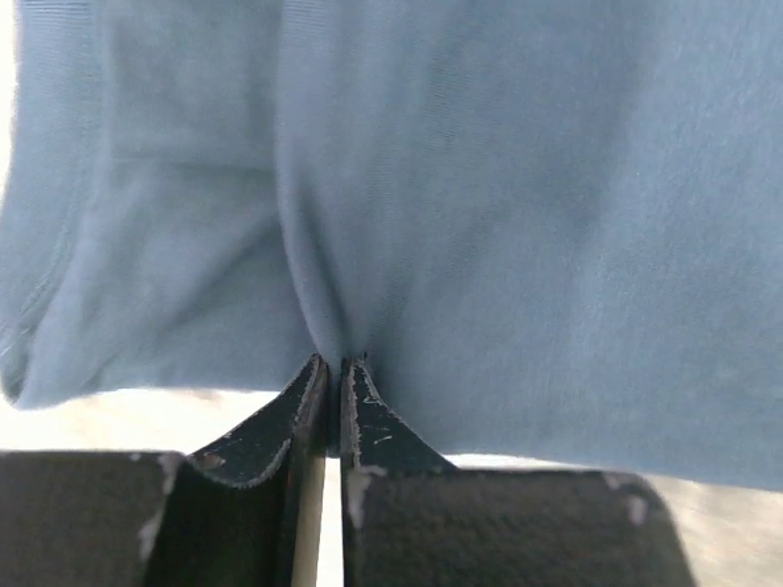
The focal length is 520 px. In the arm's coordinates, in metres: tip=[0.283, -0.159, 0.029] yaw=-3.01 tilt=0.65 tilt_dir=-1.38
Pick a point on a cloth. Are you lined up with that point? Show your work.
Cloth: at (508, 192)
Going straight down, the gripper lands at: (340, 356)
Offset right in the image ≈ 0.049 m
Offset up in the image ≈ 0.050 m
Image right, in the arm's axes = (cos(yaw), sin(yaw)) = (cos(-3.01), sin(-3.01)) = (-0.991, -0.131)
Image up, in the arm's axes = (-sin(yaw), cos(yaw)) = (0.131, -0.991)
Move = offset right · image right + offset up · image up = 0.049 · (-0.991, -0.131) + 0.050 · (0.131, -0.991) = (-0.042, -0.056) m
Target = tip + move = (0.283, -0.159) + (-0.042, -0.056) = (0.241, -0.215) m
Length of the move = √((-0.042)² + (-0.056)²) = 0.070 m
Lined up (within 0.02 m)? 0.070 ≥ 0.02, so no
